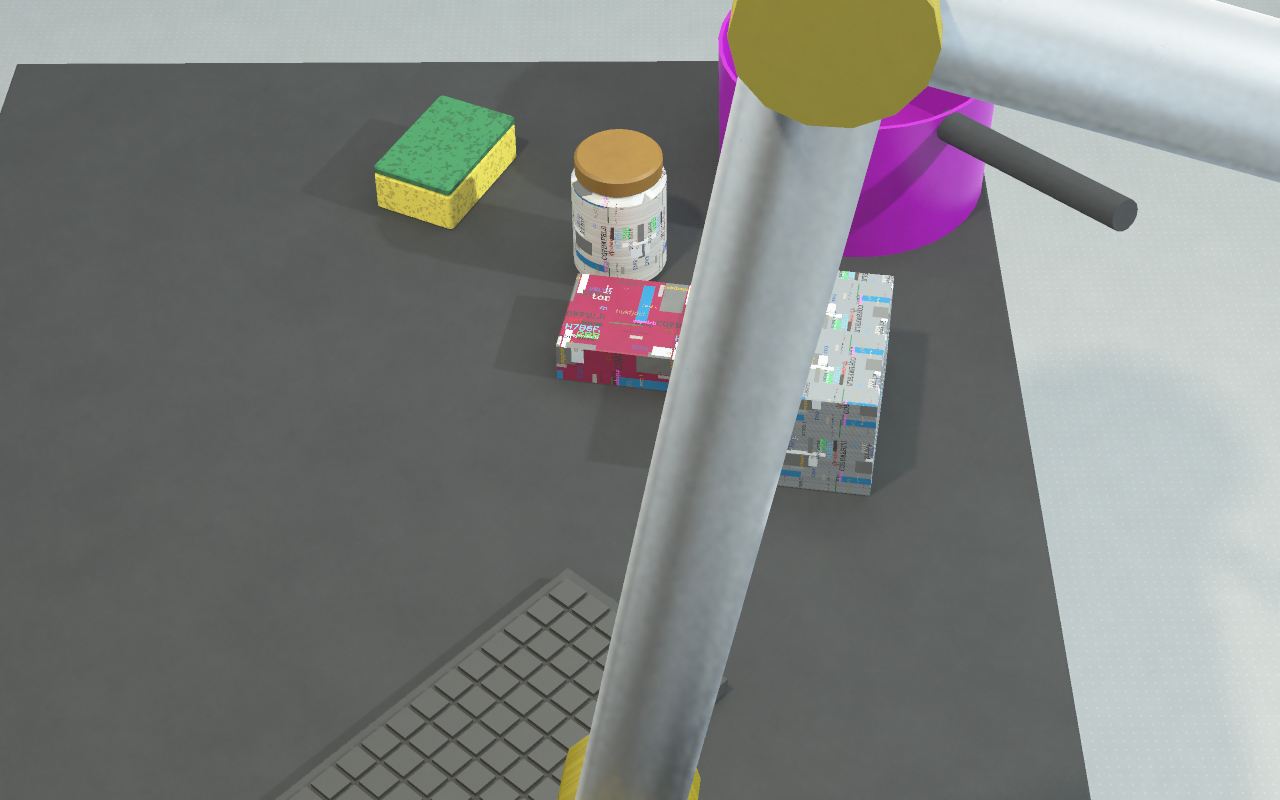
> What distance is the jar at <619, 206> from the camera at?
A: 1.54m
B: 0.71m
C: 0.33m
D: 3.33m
A
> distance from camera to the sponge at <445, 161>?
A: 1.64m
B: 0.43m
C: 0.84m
A
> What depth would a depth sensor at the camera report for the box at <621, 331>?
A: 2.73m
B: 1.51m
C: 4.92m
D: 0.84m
B
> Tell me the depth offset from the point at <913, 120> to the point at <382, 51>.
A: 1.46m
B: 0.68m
A
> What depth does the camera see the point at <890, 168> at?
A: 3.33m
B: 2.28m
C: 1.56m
C
